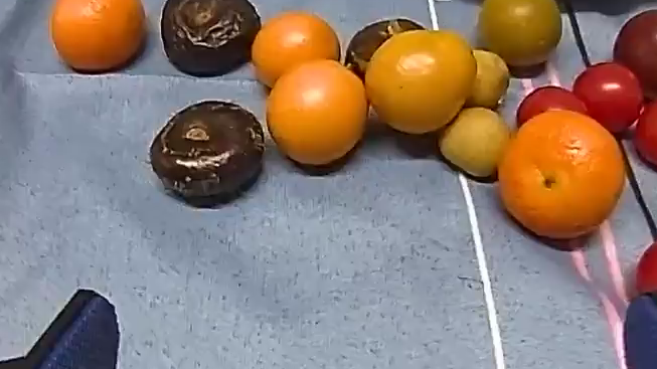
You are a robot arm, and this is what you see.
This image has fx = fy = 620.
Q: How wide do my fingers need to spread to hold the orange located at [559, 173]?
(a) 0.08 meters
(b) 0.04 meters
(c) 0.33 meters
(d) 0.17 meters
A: (b)
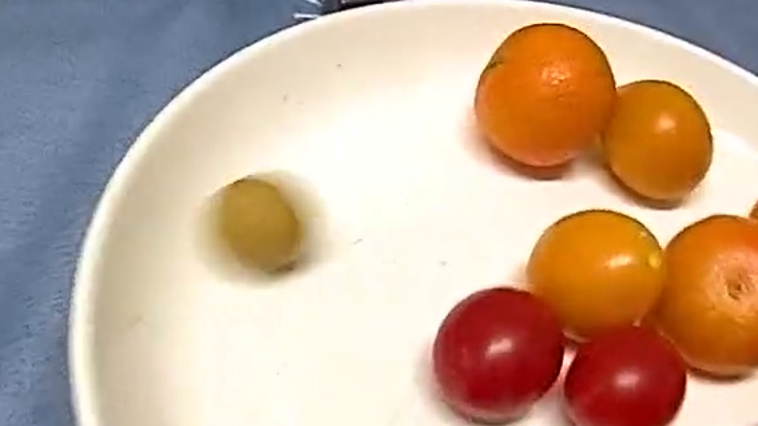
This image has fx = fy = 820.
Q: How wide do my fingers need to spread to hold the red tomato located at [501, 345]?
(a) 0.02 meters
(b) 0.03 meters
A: (b)
